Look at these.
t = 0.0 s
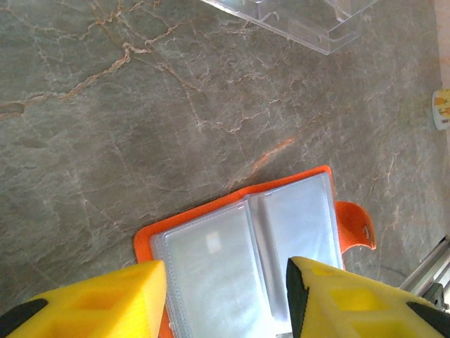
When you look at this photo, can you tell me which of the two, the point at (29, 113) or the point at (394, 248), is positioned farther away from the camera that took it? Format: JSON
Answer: {"estimate": "point at (394, 248)"}
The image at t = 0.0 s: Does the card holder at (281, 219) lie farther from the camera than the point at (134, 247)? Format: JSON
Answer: {"estimate": true}
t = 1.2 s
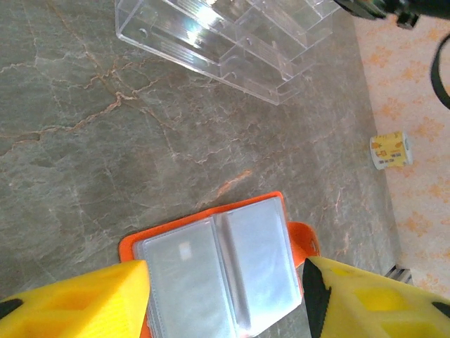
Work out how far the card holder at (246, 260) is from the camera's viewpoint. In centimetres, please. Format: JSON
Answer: {"estimate_cm": 21.2}
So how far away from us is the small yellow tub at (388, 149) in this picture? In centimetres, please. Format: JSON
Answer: {"estimate_cm": 56.1}
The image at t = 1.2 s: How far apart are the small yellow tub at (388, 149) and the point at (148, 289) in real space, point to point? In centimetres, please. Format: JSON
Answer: {"estimate_cm": 59.9}
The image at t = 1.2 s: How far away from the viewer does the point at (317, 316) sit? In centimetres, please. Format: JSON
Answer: {"estimate_cm": 7.9}
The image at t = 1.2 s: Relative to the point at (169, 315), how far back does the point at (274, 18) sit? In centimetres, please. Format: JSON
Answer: {"estimate_cm": 8.6}
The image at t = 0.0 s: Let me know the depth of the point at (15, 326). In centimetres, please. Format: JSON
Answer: {"estimate_cm": 5.6}
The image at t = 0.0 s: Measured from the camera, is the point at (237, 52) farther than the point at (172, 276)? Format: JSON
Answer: {"estimate": true}
